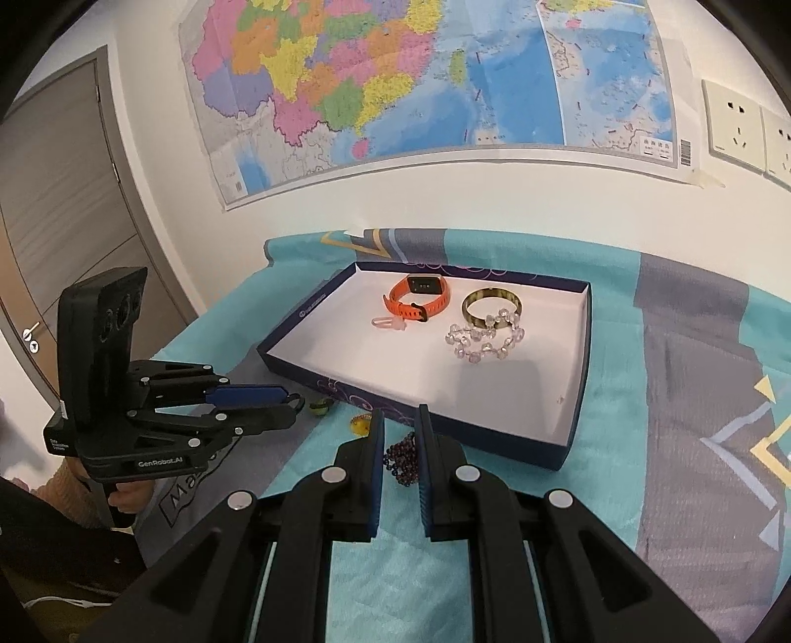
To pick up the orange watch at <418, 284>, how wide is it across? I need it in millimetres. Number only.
71
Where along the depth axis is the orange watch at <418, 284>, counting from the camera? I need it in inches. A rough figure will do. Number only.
14
